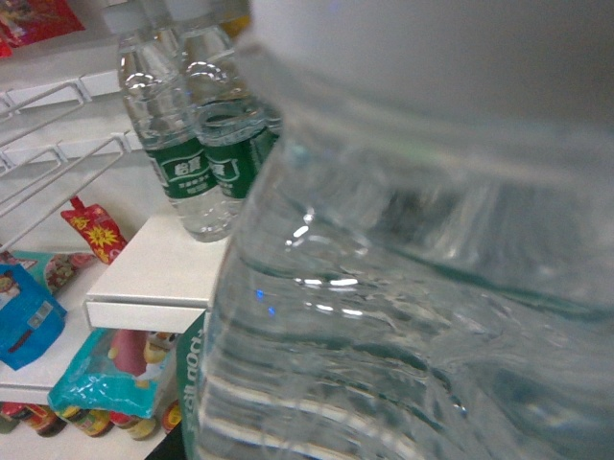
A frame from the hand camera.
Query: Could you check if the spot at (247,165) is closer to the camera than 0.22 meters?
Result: No
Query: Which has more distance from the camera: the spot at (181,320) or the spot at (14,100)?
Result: It's the spot at (14,100).
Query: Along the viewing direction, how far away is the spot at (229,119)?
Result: Maybe 0.315 meters.
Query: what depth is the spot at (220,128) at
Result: Maybe 0.318 meters.
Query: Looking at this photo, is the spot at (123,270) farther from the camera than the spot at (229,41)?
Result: Yes
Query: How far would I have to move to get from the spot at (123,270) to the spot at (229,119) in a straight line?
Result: It's about 0.221 meters.
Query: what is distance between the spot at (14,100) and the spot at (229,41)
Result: They're about 0.542 meters apart.
